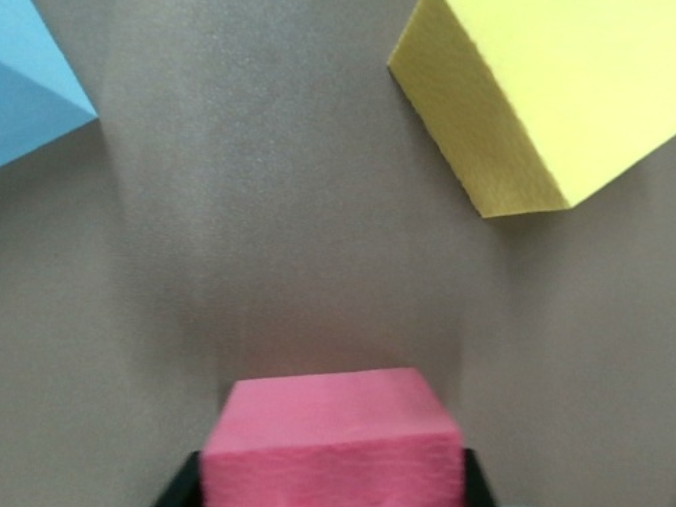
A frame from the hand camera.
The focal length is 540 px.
Input: Which of the yellow cube at (583, 61) or the point at (96, 231) is the shorter distance from the camera?
Output: the yellow cube at (583, 61)
Input: Estimate the distance from the camera to the point at (537, 87). (Unit: cm)
Output: 11.9 cm
Input: how far between the point at (498, 68) and the yellow cube at (583, 61)
(Unit: cm)
Output: 2.0 cm
